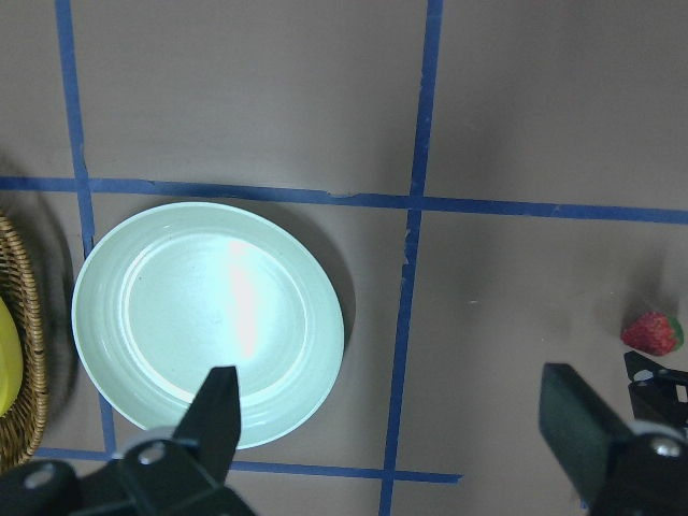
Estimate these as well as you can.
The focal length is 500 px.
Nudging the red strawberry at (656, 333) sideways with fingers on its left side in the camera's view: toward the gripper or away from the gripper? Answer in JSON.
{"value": "away from the gripper"}
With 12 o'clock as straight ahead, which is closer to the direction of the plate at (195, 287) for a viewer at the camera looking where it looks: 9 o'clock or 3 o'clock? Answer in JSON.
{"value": "9 o'clock"}
